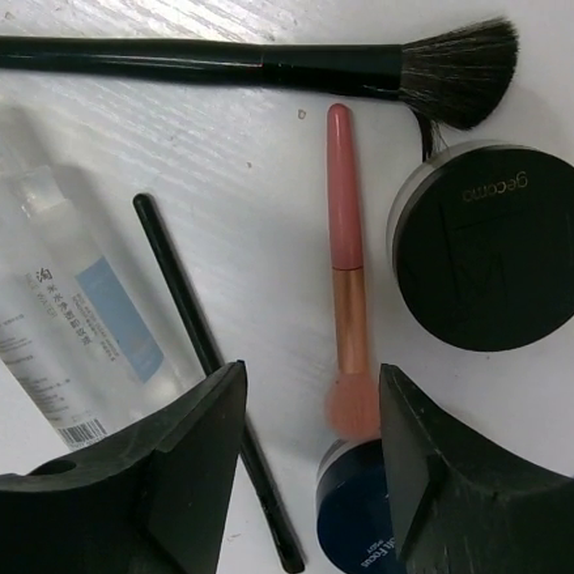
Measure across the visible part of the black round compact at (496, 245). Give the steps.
Actual size ≈ 6.3 cm
Endpoints: (496, 143), (496, 351)
Size in pixels = 351 - 143 = 208 px
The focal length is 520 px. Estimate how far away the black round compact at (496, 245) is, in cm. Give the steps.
Distance from the camera = focal length · actual size / size in pixels = 520 · 6.3 / 208 = 15.8 cm
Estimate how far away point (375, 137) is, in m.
0.162
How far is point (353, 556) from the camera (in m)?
0.200
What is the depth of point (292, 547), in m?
0.226
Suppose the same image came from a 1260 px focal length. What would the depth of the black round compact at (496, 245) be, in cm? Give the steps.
Distance from the camera = focal length · actual size / size in pixels = 1260 · 6.3 / 208 = 38.2 cm
